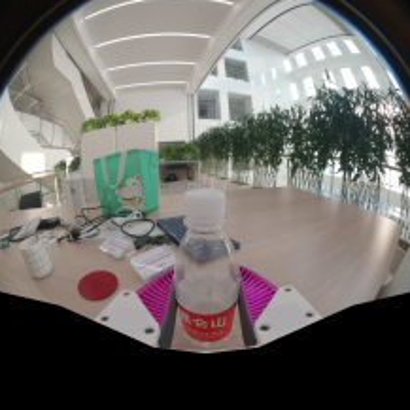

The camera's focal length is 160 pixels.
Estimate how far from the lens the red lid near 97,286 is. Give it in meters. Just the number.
0.22

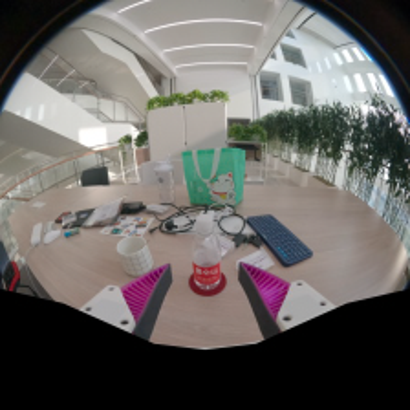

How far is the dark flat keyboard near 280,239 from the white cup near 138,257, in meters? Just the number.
0.42

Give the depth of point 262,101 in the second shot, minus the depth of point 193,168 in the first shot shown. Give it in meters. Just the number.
2.40

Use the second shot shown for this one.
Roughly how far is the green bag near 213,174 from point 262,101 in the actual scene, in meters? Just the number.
7.12

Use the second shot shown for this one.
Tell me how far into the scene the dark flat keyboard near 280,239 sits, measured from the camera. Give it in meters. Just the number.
0.47

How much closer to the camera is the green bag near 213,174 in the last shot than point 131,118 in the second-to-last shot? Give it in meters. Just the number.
1.96

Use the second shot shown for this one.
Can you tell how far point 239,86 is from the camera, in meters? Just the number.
5.93

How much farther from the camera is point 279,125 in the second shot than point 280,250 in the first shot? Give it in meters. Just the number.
3.39

